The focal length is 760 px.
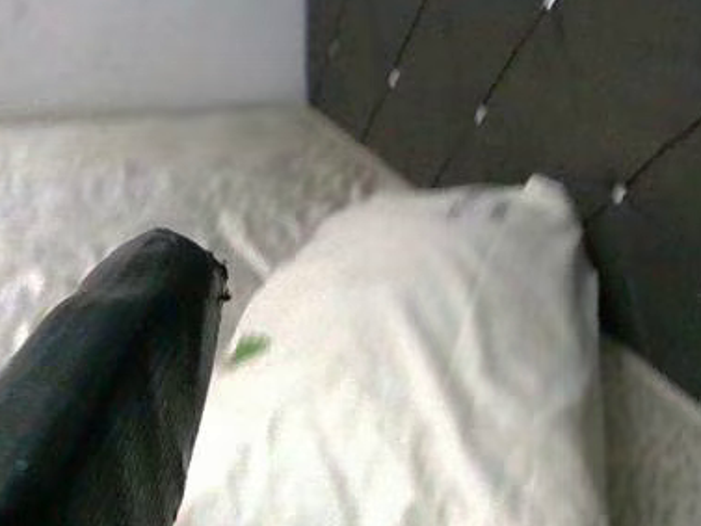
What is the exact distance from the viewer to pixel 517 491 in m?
0.449

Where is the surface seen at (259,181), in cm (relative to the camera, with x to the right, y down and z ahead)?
(-14.7, -13.3, 123.5)

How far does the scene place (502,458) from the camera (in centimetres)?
46.8

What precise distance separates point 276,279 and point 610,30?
44.0 centimetres

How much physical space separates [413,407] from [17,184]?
90.1cm

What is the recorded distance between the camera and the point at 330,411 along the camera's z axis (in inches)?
20.02

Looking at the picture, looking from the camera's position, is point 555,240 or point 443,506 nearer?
point 443,506

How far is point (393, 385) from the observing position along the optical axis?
0.520m

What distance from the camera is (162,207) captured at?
113.5 cm

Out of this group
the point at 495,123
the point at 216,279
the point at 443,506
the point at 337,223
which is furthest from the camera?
the point at 495,123

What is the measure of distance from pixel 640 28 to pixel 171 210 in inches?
27.31

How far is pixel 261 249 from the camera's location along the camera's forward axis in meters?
1.028

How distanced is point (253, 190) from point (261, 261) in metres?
0.235

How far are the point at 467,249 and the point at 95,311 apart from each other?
0.615 m

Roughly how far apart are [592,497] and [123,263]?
1.428ft

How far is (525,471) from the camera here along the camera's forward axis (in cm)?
46.1

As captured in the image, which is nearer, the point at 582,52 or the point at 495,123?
the point at 582,52

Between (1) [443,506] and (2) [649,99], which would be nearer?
(1) [443,506]

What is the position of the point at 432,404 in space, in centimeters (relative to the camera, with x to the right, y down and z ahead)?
(5.5, 9.4, 50.4)

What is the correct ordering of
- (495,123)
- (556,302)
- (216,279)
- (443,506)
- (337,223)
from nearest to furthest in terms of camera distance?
(216,279)
(443,506)
(556,302)
(337,223)
(495,123)

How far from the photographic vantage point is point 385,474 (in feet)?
1.535

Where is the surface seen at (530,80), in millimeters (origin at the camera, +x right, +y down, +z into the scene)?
(222, -225, 909)

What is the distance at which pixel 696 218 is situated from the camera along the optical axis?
713 millimetres
